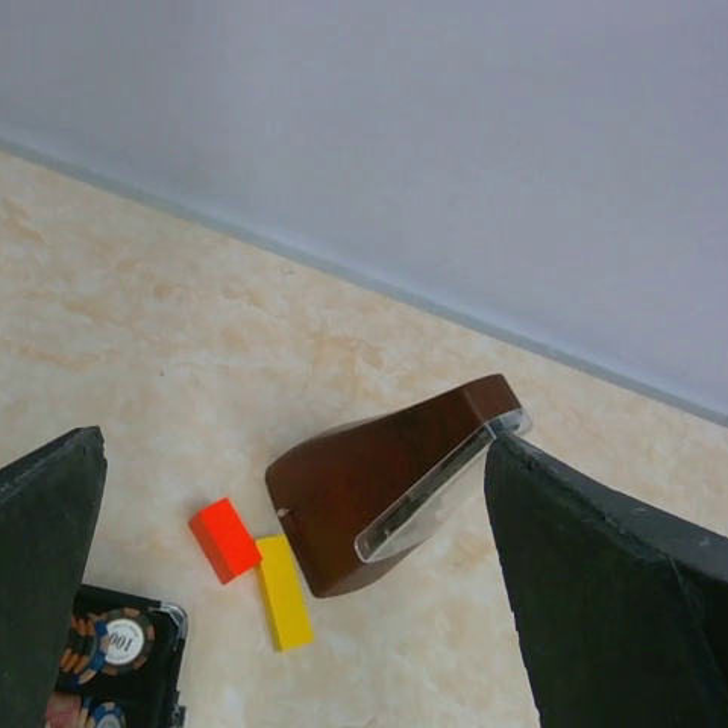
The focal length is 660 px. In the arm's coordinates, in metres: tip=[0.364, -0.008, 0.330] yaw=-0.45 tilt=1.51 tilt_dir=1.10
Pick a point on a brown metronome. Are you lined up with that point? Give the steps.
Brown metronome: pixel (364, 496)
Spot straight below the gripper: (79, 676)
Gap right in the picture ≈ 0.149 m
Gap up in the picture ≈ 0.108 m
Picture right, in the arm's axes = (cos(yaw), sin(yaw)) = (cos(-0.45), sin(-0.45)) = (0.900, -0.435)
Picture up, in the arm's axes = (-sin(yaw), cos(yaw)) = (0.435, 0.900)
Move = gap right · picture right + gap up · picture up = 0.149 · (0.900, -0.435) + 0.108 · (0.435, 0.900) = (0.181, 0.032) m
Goal = tip + move = (0.364, -0.008) + (0.181, 0.032) = (0.545, 0.024) m
Length of the move = √(0.181² + 0.032²) = 0.184 m
Lined up (within 0.02 m)? 0.184 ≥ 0.02, so no
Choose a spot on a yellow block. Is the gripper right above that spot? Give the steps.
Yellow block: pixel (279, 575)
Spot straight below the gripper: (79, 676)
Gap right in the picture ≈ 0.126 m
Gap up in the picture ≈ 0.080 m
Picture right, in the arm's axes = (cos(yaw), sin(yaw)) = (cos(-0.45), sin(-0.45)) = (0.900, -0.435)
Picture up, in the arm's axes = (-sin(yaw), cos(yaw)) = (0.435, 0.900)
Move = gap right · picture right + gap up · picture up = 0.126 · (0.900, -0.435) + 0.080 · (0.435, 0.900) = (0.148, 0.017) m
Goal = tip + move = (0.364, -0.008) + (0.148, 0.017) = (0.512, 0.009) m
Length of the move = √(0.148² + 0.017²) = 0.149 m
Lined up (within 0.02 m)? 0.149 ≥ 0.02, so no
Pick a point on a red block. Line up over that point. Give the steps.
Red block: pixel (231, 549)
Spot straight below the gripper: (79, 676)
Gap right in the picture ≈ 0.085 m
Gap up in the picture ≈ 0.088 m
Picture right, in the arm's axes = (cos(yaw), sin(yaw)) = (cos(-0.45), sin(-0.45)) = (0.900, -0.435)
Picture up, in the arm's axes = (-sin(yaw), cos(yaw)) = (0.435, 0.900)
Move = gap right · picture right + gap up · picture up = 0.085 · (0.900, -0.435) + 0.088 · (0.435, 0.900) = (0.115, 0.042) m
Goal = tip + move = (0.364, -0.008) + (0.115, 0.042) = (0.479, 0.034) m
Length of the move = √(0.115² + 0.042²) = 0.122 m
Lined up already (within 0.02 m)? 0.122 ≥ 0.02, so no
